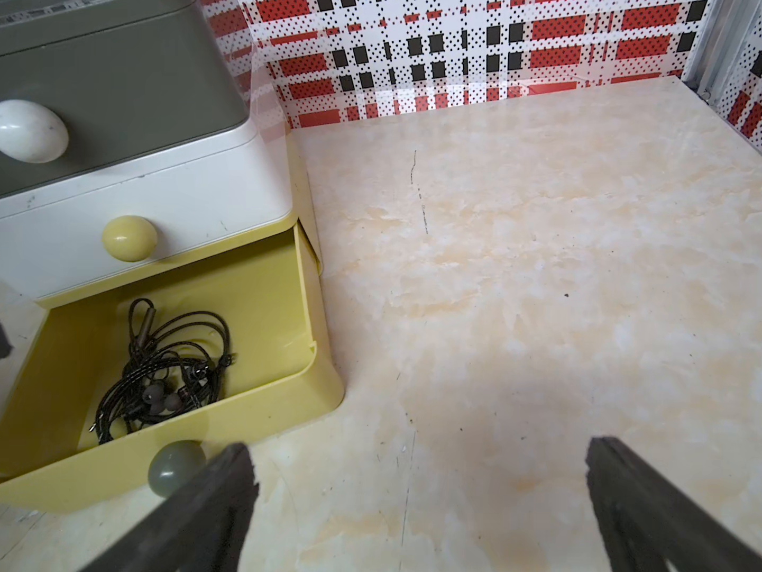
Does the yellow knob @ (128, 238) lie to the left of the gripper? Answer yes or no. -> Yes
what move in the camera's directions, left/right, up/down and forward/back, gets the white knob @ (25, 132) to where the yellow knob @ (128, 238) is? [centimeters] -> 0.9 centimeters right, 4.5 centimeters down and 5.2 centimeters forward
